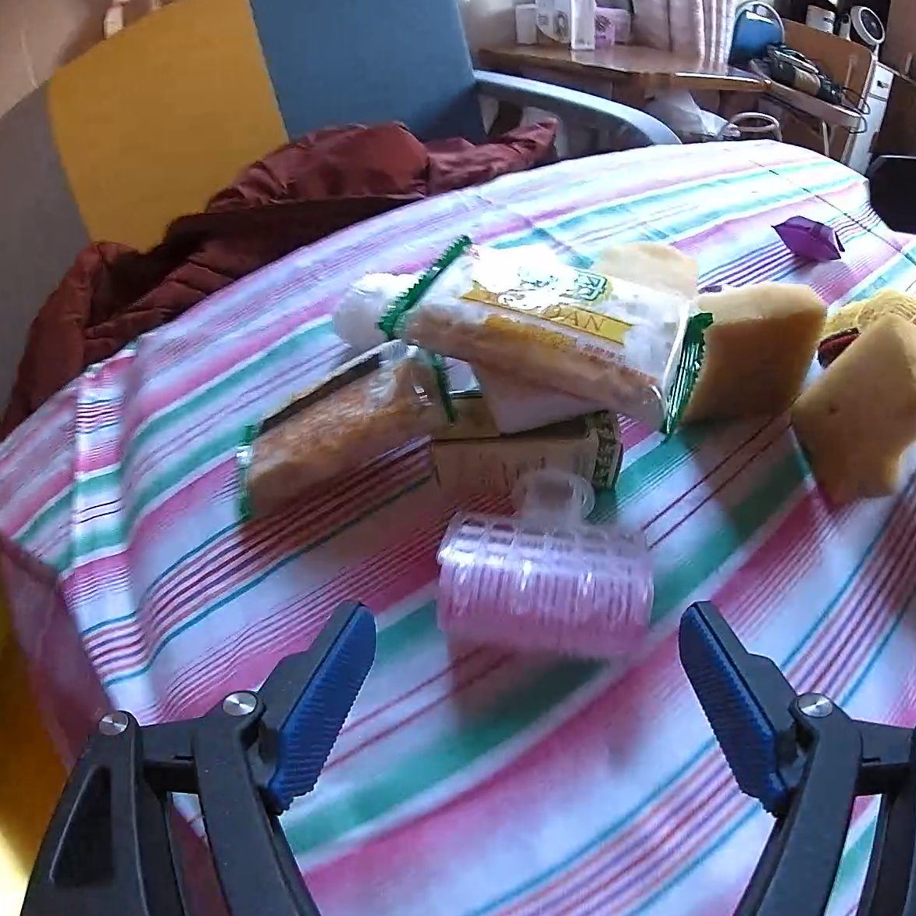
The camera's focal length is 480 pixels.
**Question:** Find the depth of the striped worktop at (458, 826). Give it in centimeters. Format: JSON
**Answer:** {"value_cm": 12.2}

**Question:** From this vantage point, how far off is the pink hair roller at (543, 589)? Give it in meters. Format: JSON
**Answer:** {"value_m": 0.138}

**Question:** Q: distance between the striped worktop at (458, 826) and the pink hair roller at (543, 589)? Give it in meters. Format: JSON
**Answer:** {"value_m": 0.084}

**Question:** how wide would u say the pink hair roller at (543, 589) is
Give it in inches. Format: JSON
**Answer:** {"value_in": 2.6}

